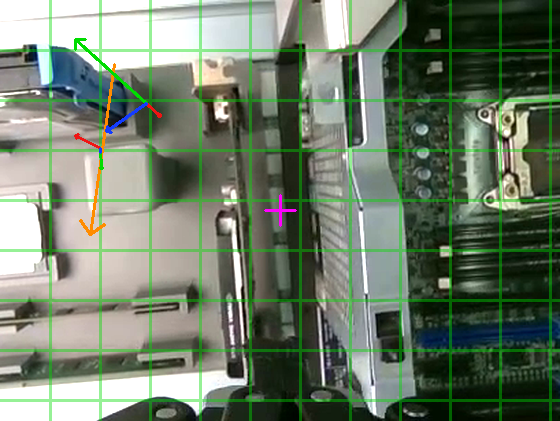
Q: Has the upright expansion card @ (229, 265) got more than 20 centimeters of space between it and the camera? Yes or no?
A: yes
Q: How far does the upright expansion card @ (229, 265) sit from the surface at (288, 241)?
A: about 8.2 centimeters
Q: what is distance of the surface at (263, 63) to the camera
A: about 36.7 centimeters
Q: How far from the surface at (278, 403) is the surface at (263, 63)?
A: about 29.4 centimeters
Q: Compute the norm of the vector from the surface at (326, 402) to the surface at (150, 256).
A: about 26.4 centimeters
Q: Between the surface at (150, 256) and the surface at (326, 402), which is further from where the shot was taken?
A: the surface at (150, 256)
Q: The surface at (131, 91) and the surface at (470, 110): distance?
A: about 21.8 centimeters
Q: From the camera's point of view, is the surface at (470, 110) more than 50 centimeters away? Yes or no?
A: no
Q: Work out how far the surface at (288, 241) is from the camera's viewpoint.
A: about 36.7 centimeters
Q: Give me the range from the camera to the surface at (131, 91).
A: about 31.7 centimeters
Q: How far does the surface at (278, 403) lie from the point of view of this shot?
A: about 10.7 centimeters
